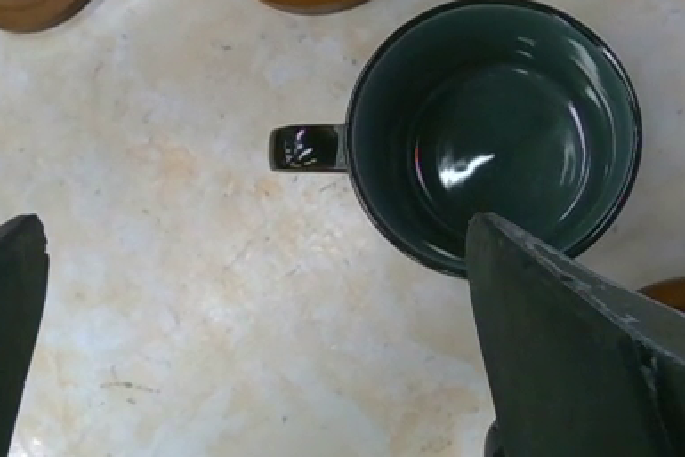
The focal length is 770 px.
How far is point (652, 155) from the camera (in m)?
0.31
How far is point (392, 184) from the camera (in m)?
0.29
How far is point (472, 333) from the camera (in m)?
0.33
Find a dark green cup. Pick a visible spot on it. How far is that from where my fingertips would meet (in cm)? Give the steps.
Where the fingertips would meet: at (255, 230), depth: about 14.9 cm
Dark green cup: at (493, 127), depth: about 31.5 cm
Ahead = object depth - fingertip depth = 31.5 - 14.9 = 16.6 cm
Right of the fingertips: about 9.3 cm
Down from the fingertips: about -1.9 cm
Distance = sqrt(ahead^2 + right^2 + down^2) = sqrt(16.6^2 + 9.3^2 + (-1.9)^2) = 19.1 cm
